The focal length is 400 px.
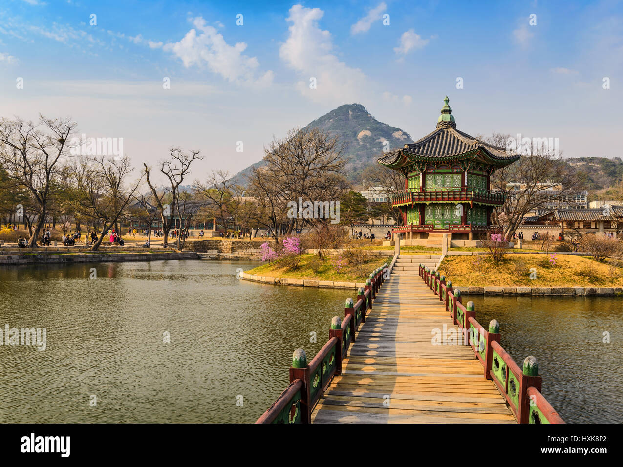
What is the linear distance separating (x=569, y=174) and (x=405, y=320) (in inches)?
2070

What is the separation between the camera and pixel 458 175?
36.6m

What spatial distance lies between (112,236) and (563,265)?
55.7 m

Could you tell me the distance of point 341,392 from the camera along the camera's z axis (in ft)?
22.9

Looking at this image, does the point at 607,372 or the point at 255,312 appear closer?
the point at 607,372

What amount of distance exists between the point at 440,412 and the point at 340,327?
2399 millimetres

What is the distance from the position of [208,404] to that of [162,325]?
26.8ft

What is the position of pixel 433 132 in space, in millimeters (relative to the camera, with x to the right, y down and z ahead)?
(12695, -10489, 41118)

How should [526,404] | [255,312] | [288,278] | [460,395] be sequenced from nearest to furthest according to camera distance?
1. [526,404]
2. [460,395]
3. [255,312]
4. [288,278]

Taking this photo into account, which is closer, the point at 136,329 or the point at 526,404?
the point at 526,404

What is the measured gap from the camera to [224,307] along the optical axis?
19.3 m

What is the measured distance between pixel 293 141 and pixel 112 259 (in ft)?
85.3

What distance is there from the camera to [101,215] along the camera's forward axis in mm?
57919

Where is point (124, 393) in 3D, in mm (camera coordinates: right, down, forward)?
(-4129, 3541, 8765)

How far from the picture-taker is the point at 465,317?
10.1m

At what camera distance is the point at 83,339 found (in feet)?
43.4

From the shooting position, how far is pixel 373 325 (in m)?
12.3

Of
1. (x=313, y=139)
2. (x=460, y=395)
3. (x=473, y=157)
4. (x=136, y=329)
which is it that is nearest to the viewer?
(x=460, y=395)

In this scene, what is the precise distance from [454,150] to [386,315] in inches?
1075

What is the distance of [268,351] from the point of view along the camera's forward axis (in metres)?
11.9

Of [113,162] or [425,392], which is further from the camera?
[113,162]

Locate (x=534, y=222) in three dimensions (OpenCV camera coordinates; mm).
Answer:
(37224, -1836, 65858)

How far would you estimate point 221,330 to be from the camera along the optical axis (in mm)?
14589
